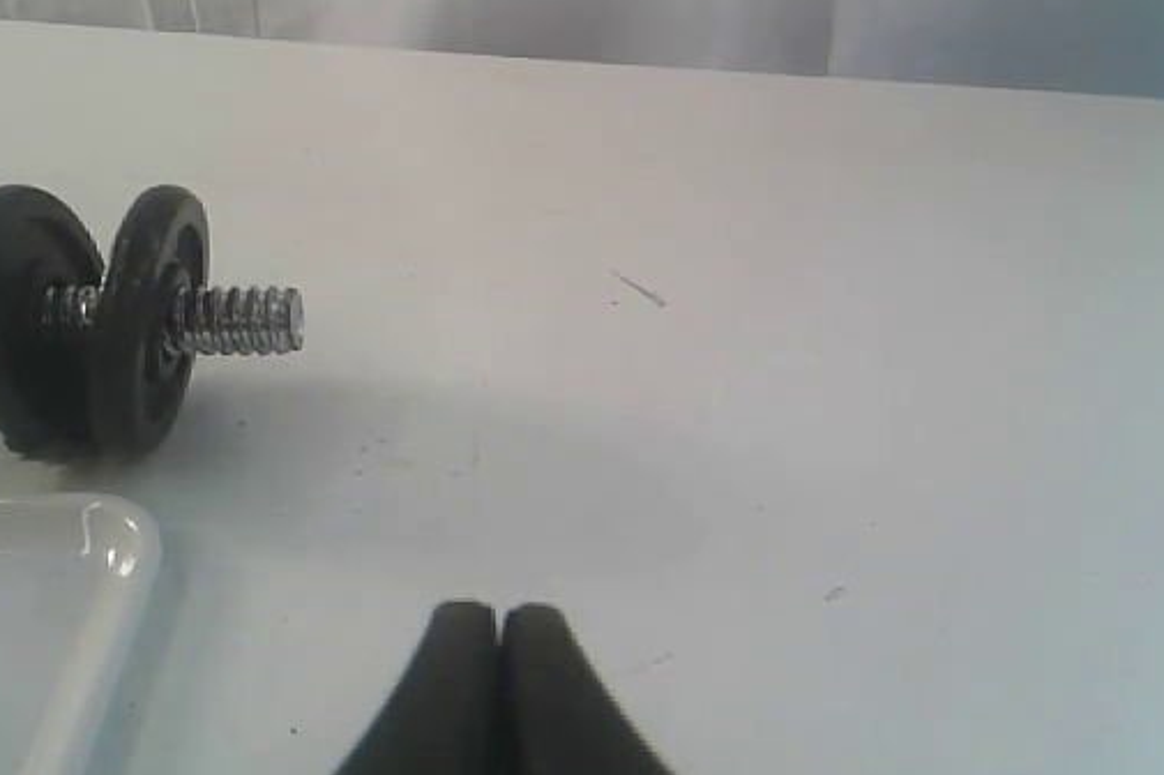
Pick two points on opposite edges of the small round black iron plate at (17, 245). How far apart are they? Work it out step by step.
Actual size ≈ 8.4 cm
Edge pixels: (13, 449), (30, 187)
Size in the image = √((30 - 13)² + (449 - 187)²) = 263 px
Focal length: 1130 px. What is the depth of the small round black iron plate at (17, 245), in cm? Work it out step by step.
Depth = focal length × actual size / size in the image = 1130 × 8.4 / 263 = 36.1 cm
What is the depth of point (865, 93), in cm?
64.4
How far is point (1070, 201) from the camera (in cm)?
53.8
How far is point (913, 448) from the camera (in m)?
0.397
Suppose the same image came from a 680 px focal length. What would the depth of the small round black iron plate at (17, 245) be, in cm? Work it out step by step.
Depth = focal length × actual size / size in the image = 680 × 8.4 / 263 = 21.7 cm
